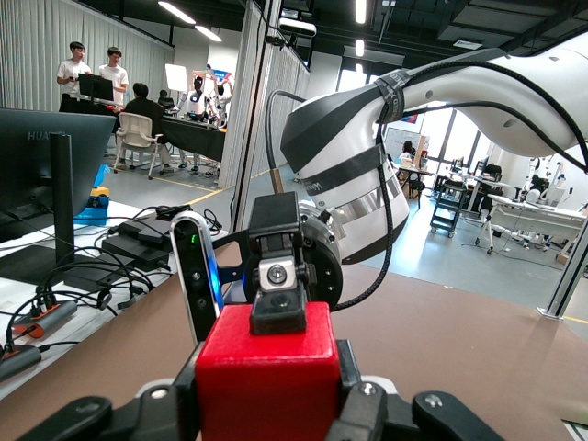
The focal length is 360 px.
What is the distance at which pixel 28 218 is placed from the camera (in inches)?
33.15

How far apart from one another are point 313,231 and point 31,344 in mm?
622

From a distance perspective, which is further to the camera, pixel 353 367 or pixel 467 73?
pixel 467 73

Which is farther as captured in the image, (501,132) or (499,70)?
(501,132)

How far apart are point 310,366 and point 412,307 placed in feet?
3.554

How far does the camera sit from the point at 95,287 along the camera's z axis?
33.04 inches

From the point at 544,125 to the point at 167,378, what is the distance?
676 millimetres

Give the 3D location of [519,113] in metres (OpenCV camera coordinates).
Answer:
(0.253, -0.126, 0.401)

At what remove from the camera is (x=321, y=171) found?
1.277 ft

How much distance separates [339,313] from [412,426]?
2.963ft

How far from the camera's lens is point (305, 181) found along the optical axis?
1.317ft

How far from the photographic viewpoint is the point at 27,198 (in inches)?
32.10

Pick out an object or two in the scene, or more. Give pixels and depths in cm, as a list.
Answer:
- red block (268,371): 12.0 cm

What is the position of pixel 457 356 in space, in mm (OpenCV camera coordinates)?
(402, 330, 887)

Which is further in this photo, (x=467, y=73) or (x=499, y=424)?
(x=499, y=424)

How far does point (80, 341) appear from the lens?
2.195 feet

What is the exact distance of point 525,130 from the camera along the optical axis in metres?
0.412

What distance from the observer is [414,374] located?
2.558ft
